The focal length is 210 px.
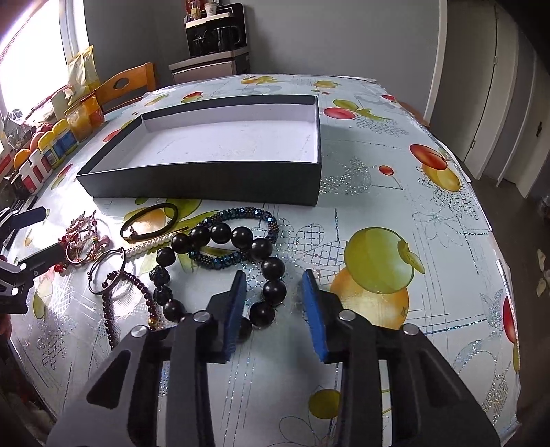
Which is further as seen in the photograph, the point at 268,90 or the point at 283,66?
the point at 283,66

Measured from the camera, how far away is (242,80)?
48.4 cm

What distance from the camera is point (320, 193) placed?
0.178 metres

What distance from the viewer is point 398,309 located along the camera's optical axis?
0.358 feet

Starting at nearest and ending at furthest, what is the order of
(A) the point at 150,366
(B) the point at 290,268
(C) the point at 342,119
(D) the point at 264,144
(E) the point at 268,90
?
(A) the point at 150,366 < (B) the point at 290,268 < (D) the point at 264,144 < (C) the point at 342,119 < (E) the point at 268,90

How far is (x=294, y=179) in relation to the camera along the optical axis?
5.84 inches

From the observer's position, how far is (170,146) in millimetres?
253

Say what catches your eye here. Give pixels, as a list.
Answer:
- blue beaded bracelet (269, 220)
- big black bead bracelet (265, 272)
- black hair tie (151, 220)

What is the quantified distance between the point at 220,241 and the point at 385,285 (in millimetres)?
113

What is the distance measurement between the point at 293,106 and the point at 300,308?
0.250 m

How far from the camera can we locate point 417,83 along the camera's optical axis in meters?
0.945

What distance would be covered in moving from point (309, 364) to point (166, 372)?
8.4cm

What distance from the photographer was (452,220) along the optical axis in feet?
0.487

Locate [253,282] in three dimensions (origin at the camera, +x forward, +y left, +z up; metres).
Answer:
(0.131, 0.012, -0.036)

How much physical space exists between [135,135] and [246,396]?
37.8 cm

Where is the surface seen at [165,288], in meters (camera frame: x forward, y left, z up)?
(0.119, 0.068, -0.040)

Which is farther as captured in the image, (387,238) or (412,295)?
(387,238)

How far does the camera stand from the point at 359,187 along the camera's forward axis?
180 millimetres
